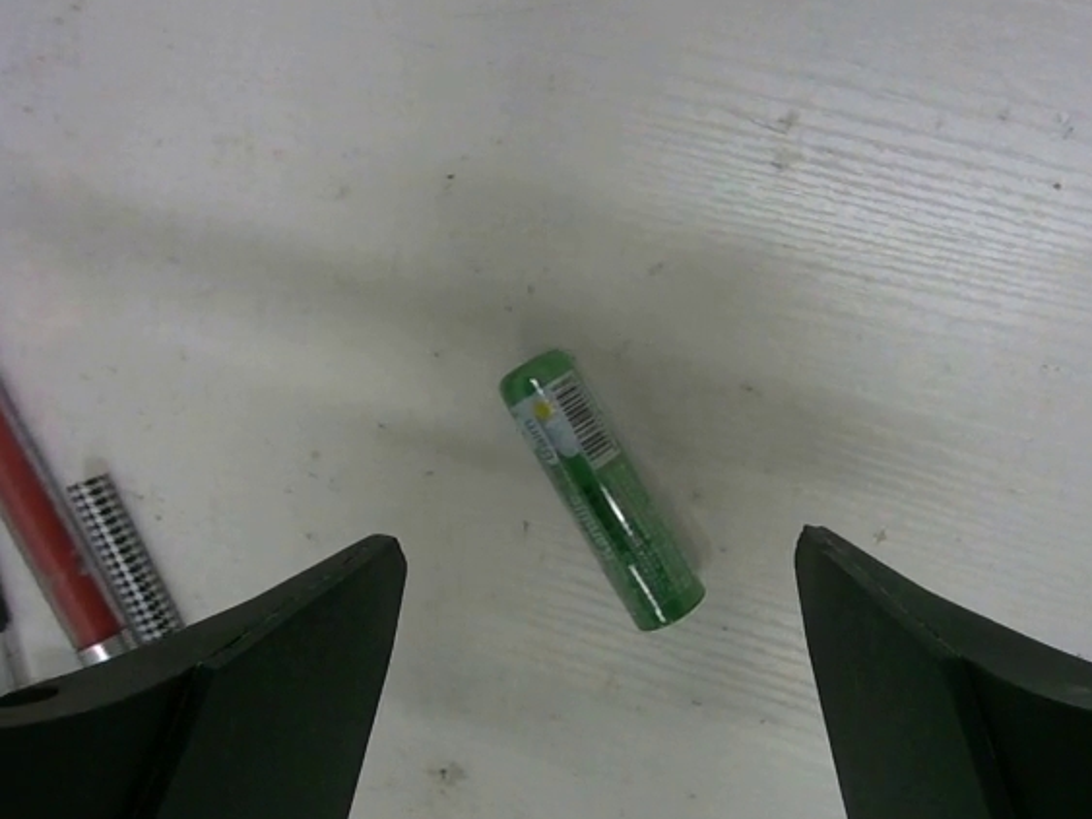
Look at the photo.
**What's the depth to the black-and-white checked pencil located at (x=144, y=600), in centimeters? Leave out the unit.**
21.3

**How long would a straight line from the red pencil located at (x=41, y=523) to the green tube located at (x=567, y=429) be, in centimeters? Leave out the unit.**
15.2

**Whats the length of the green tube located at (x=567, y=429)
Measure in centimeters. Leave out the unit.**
6.7

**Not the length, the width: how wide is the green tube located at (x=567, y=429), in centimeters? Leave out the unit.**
1.7

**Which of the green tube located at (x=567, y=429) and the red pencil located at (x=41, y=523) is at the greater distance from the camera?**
red pencil

